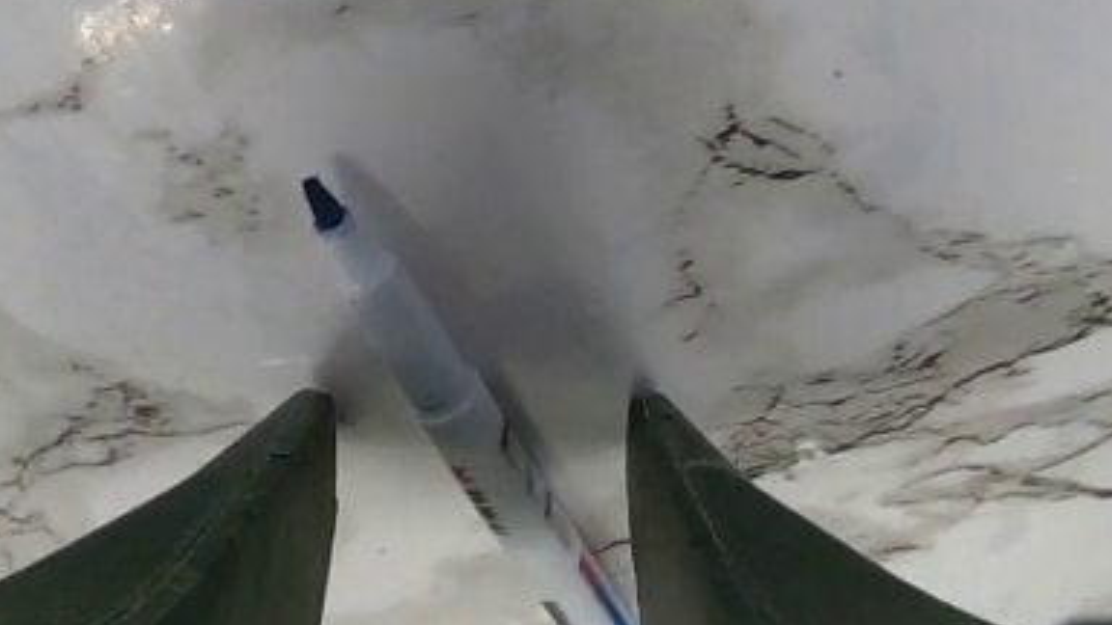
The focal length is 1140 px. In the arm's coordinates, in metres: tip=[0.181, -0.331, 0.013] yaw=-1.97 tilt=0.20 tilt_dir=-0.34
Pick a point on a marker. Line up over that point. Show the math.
Marker: pixel (499, 475)
Spot straight below the gripper: (480, 416)
Error right in the image ≈ 0.002 m
Error up in the image ≈ -0.011 m
Image right, in the arm's axes = (cos(yaw), sin(yaw)) = (cos(-1.97), sin(-1.97)) = (-0.389, -0.921)
Image up, in the arm's axes = (-sin(yaw), cos(yaw)) = (0.921, -0.389)
Move = error right × image right + error up × image up = 0.002 × (-0.389, -0.921) + (-0.011) × (0.921, -0.389) = (-0.011, 0.002) m
Goal = tip + move = (0.181, -0.331) + (-0.011, 0.002) = (0.170, -0.329) m
Distance to move = √((-0.011)² + 0.002²) = 0.011 m
Lined up already (within 0.02 m)? 0.011 < 0.02, so yes
